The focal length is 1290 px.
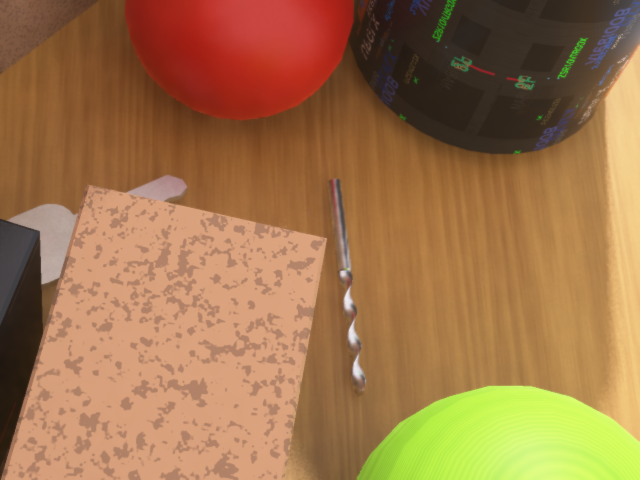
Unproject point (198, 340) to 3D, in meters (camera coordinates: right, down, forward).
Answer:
(-0.025, 0.021, 0.265)

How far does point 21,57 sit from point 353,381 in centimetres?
13.1

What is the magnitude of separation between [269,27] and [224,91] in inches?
0.84

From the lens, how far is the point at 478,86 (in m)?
0.34

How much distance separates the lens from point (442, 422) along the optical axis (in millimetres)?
271

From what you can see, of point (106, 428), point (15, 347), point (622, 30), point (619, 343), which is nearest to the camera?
point (106, 428)

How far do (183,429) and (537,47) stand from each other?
138 mm

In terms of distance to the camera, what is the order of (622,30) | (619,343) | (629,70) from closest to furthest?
(622,30) < (619,343) < (629,70)

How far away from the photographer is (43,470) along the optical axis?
0.810 feet

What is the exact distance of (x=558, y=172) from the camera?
379 millimetres

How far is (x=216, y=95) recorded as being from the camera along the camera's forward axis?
336 millimetres

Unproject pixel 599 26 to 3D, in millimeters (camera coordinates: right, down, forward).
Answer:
(69, -53, 320)

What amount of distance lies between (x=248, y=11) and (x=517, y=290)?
107 millimetres

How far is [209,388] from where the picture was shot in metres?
0.26

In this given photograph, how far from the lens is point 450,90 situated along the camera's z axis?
1.146ft

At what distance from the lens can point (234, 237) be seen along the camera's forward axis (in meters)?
0.28

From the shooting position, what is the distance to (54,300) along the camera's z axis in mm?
264

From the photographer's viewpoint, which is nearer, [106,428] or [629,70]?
[106,428]

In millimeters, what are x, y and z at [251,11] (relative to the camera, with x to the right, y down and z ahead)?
(-17, -57, 322)

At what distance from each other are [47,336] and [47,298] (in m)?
0.07

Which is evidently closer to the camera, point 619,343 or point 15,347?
point 15,347

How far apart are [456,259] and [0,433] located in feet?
0.44
